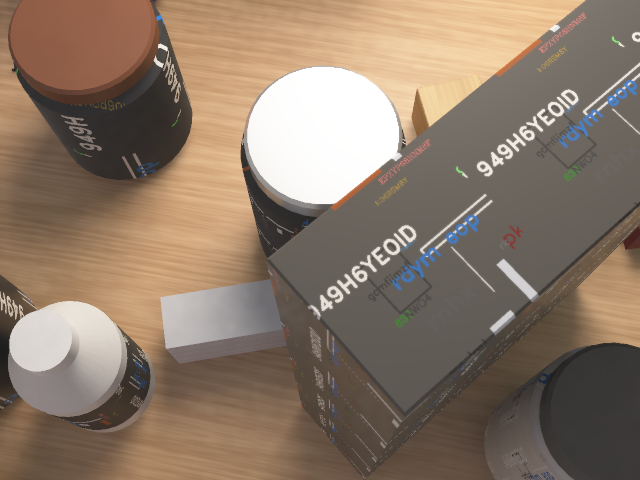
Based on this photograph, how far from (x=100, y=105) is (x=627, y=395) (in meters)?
0.313

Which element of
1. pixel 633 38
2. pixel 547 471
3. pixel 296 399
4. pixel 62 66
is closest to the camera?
pixel 633 38

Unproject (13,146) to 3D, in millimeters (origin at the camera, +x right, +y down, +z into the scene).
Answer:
(-209, -64, 580)

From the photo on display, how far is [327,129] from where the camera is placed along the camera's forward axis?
0.425 meters

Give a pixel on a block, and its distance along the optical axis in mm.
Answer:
[221, 321], 491 mm

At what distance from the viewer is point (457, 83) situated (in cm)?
54.4

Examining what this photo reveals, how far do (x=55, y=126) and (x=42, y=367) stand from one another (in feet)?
0.550

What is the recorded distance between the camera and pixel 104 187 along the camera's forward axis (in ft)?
1.867

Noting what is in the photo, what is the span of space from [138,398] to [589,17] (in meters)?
0.340

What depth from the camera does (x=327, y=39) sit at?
60.4 centimetres

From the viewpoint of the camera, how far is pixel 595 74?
25.6cm

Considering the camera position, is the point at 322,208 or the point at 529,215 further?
the point at 322,208

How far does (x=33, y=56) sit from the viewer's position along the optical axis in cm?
46.8

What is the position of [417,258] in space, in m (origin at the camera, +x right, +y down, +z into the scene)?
(0.027, 0.005, 0.238)

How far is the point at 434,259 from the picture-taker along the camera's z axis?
23.7 cm

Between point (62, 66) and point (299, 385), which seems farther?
point (62, 66)

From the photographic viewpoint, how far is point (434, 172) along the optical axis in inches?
9.68

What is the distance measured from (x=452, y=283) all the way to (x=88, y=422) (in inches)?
11.85
